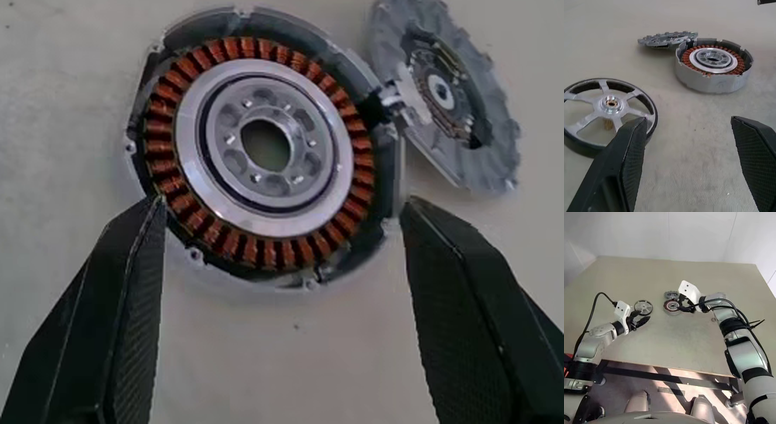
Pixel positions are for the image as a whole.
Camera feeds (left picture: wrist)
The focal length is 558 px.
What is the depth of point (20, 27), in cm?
18.5
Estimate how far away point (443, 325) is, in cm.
8.3
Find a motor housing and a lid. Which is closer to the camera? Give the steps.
Motor housing: pixel (262, 148), depth ≈ 18.3 cm
Lid: pixel (445, 103), depth ≈ 21.8 cm
Comparison: 18.3 < 21.8
Answer: motor housing
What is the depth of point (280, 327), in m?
0.171
